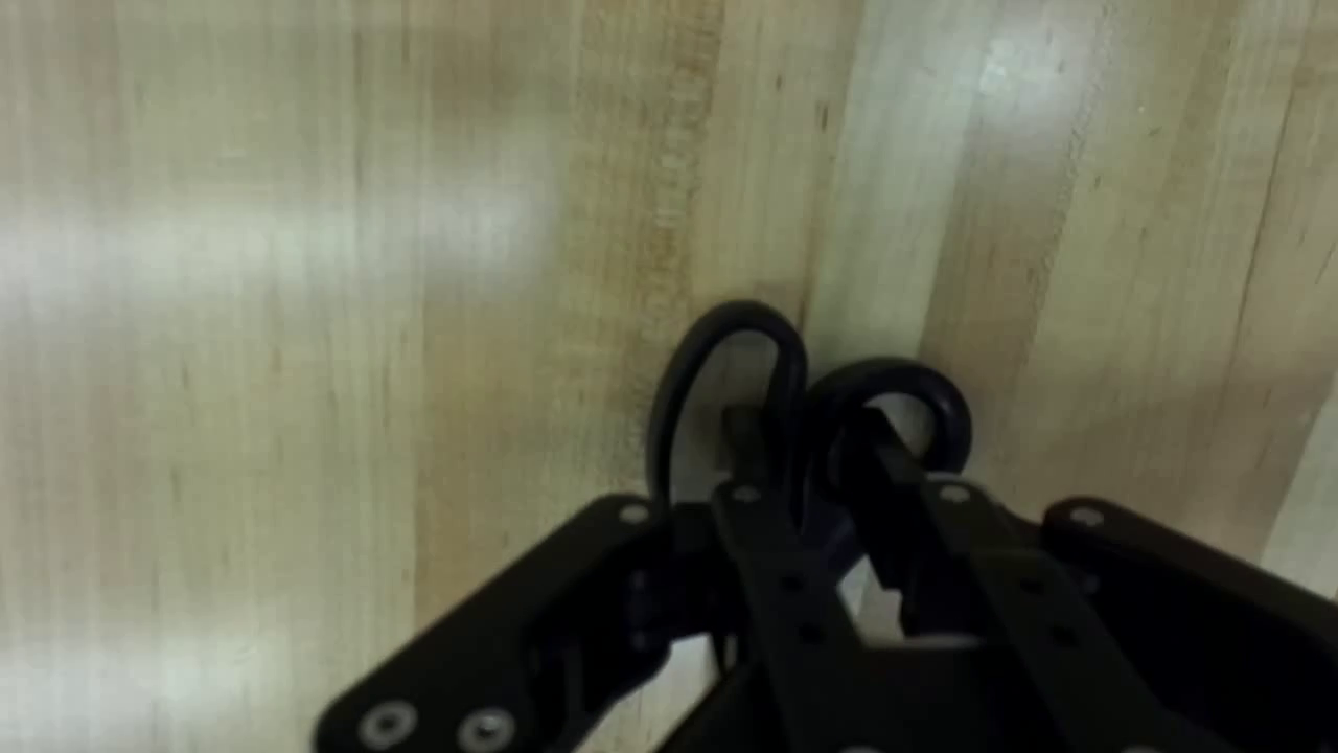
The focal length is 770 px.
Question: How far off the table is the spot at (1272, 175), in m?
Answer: Approx. 0.000 meters

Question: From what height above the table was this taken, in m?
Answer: Approx. 0.156 meters

